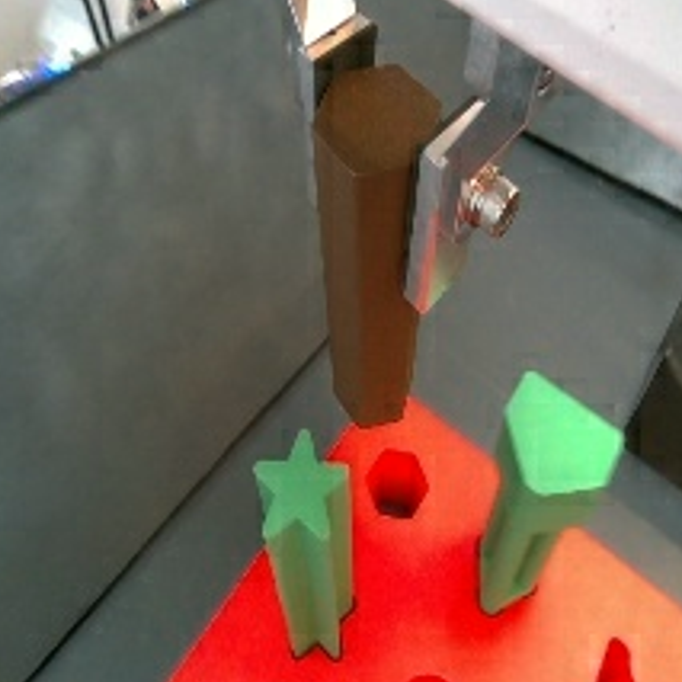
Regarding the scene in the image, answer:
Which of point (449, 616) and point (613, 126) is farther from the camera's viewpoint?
point (613, 126)

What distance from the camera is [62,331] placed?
0.993 ft

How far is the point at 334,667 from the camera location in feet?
0.803

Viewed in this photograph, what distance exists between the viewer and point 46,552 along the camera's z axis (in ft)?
0.965

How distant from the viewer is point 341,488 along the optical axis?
0.185m

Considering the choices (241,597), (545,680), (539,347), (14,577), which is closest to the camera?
(545,680)

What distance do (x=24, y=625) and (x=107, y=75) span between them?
255 millimetres

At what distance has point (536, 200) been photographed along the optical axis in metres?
0.499

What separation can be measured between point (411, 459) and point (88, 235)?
22.6 cm

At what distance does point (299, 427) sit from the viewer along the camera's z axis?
1.223ft

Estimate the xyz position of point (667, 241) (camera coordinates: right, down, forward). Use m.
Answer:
(0.309, -0.070, 0.464)

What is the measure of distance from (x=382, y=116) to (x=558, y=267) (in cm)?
37.5

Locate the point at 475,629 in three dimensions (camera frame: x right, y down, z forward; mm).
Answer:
(68, 109, 251)

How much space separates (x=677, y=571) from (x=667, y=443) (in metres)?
0.061

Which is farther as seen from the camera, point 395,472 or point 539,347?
point 539,347

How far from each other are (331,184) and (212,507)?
25.8 cm

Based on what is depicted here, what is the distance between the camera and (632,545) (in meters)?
0.320

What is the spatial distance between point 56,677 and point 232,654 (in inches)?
4.85

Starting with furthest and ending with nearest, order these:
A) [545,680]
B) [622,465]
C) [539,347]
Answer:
[539,347] → [622,465] → [545,680]

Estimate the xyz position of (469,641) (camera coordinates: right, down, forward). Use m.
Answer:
(0.064, 0.112, 0.248)

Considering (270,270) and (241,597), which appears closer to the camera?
(241,597)

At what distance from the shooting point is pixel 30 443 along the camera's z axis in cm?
29.1

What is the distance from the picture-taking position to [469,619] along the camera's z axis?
0.254 metres
